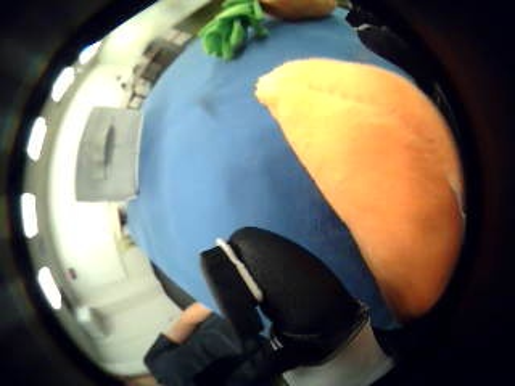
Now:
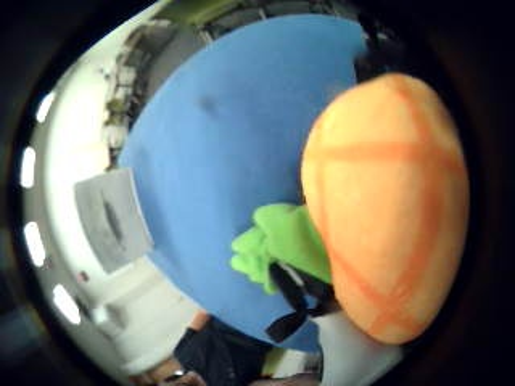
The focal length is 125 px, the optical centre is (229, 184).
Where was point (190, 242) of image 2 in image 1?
[186, 99]
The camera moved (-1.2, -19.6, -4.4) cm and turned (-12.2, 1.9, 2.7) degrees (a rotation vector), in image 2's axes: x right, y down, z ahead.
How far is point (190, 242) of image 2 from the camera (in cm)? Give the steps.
Same point in image 1: (186, 99)
Lens distortion: too large to triangulate
Depth: about 14.4 cm
